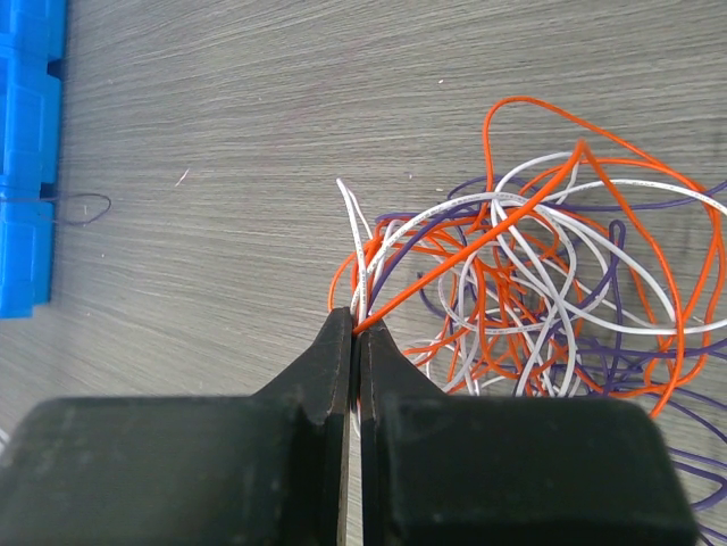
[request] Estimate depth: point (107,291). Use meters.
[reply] 0.475 meters
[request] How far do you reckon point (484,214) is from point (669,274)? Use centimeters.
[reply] 7.9 centimeters
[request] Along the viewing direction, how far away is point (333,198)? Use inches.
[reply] 12.0 inches
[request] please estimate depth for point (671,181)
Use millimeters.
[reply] 198 millimeters
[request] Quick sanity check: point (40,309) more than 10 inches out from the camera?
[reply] yes
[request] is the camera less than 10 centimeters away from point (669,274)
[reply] no
